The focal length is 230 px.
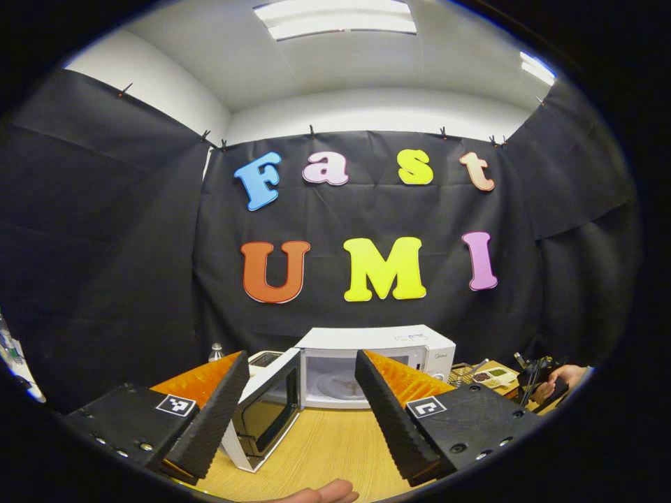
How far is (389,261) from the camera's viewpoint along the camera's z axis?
0.89 metres

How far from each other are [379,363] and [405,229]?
0.87 metres

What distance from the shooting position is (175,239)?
776 millimetres

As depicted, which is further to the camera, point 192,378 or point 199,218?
point 199,218

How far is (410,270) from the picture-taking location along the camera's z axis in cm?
86.7

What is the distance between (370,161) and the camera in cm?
101.3

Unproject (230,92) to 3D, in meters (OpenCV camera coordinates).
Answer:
(-0.995, -1.861, 1.523)

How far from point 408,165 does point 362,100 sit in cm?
100.3

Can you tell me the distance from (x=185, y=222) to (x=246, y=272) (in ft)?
1.29

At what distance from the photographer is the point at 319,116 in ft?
4.81

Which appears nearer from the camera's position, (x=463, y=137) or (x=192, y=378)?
(x=192, y=378)

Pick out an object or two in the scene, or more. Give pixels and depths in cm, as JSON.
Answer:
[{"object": "microwave", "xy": [373, 339], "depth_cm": 54.7}]

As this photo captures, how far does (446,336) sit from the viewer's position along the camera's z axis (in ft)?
2.53

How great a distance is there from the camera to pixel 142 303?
588 mm

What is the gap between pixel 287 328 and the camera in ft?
2.71

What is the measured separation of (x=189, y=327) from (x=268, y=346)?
366 mm

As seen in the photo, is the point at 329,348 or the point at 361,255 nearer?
the point at 329,348

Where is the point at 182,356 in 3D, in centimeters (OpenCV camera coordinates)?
(-63.7, 51.4, 68.3)
